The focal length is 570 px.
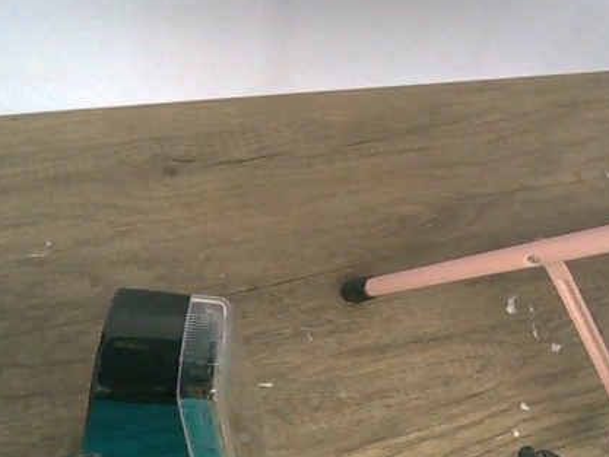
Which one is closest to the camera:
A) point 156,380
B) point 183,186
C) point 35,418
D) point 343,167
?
point 156,380

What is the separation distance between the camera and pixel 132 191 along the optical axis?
47.4cm

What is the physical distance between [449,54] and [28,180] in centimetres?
43.4

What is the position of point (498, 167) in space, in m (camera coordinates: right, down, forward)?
(0.190, -0.059, 0.566)

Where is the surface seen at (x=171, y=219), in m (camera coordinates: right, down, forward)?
(-0.106, -0.006, 0.461)

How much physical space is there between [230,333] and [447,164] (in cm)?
42.5

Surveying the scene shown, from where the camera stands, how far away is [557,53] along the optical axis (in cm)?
67.4

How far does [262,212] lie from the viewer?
1.575 feet

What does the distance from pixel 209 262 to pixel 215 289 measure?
2.6 centimetres

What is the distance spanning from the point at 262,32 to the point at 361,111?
12.6cm

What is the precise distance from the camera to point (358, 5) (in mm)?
548

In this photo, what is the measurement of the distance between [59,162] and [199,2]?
17.9cm

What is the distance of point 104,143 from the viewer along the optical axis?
0.51 m

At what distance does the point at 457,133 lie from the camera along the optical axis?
591 mm

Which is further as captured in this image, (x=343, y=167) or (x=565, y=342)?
(x=343, y=167)

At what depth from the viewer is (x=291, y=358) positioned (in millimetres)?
393

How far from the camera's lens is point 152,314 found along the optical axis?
17.0 centimetres

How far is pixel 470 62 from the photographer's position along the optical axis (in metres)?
0.64

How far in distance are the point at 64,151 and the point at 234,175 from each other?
0.14m

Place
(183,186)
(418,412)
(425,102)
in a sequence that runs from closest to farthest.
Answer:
1. (418,412)
2. (183,186)
3. (425,102)

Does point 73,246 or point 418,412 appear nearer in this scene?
point 418,412

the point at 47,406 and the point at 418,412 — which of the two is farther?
the point at 418,412

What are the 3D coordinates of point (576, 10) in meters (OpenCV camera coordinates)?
(0.295, -0.235, 0.636)
